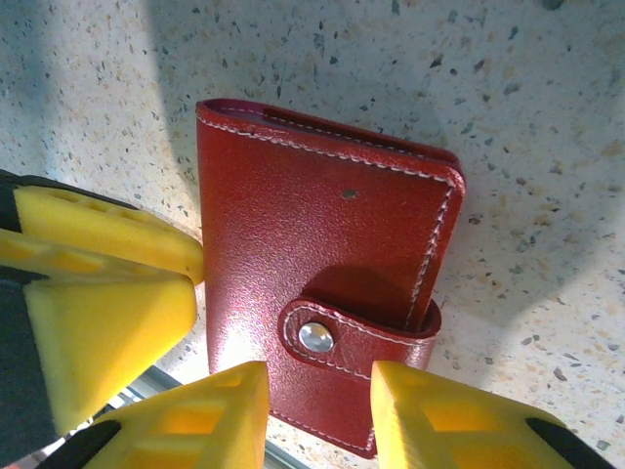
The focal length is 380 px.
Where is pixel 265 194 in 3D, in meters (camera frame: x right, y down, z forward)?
(-0.012, -0.011, 0.094)

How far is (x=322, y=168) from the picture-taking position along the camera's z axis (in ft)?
0.280

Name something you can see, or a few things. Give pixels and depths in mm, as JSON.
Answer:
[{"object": "silver snap", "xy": [315, 337], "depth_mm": 103}]

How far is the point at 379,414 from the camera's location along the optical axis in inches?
3.24

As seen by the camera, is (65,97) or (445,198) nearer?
(445,198)

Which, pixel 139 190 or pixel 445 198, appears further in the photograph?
pixel 139 190

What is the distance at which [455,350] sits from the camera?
0.369 ft

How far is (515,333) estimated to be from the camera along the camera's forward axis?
101 mm

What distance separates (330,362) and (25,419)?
70 millimetres

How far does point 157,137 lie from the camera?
143mm

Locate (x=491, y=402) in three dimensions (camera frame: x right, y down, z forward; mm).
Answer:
(32, 29, 68)

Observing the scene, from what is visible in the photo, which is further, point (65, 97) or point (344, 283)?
point (65, 97)

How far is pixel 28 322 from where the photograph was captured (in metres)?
0.074

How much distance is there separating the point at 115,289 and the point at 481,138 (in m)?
0.089

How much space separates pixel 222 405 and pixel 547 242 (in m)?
0.079

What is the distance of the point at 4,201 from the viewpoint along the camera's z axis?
0.397ft

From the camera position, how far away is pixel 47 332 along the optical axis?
0.246 feet

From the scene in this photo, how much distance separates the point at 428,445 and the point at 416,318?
0.039 m
